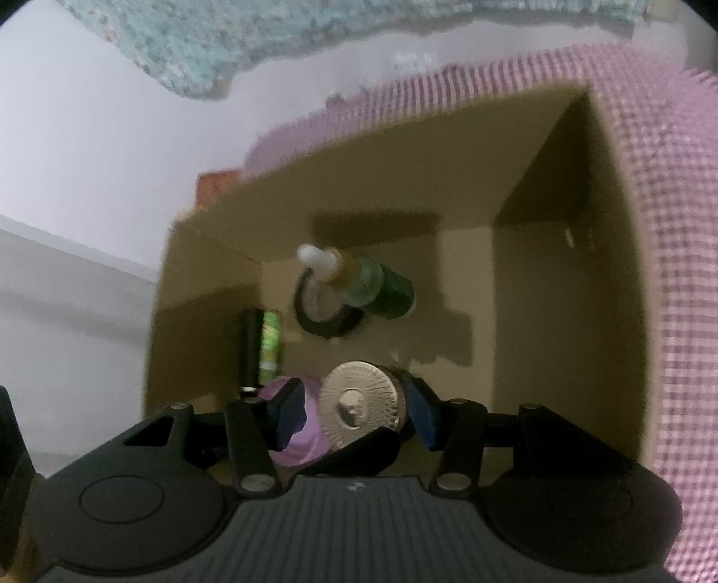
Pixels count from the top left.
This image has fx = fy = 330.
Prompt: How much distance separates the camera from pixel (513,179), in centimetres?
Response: The camera is 15.7 centimetres from pixel (513,179).

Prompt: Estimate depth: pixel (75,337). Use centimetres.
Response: Approximately 82.0 centimetres.

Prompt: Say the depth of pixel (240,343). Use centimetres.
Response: Close to 30.9 centimetres.

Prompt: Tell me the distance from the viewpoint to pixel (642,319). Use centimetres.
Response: That's 7.2 centimetres.

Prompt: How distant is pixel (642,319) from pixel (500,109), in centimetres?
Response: The distance is about 9.7 centimetres.

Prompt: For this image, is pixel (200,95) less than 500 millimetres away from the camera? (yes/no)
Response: no

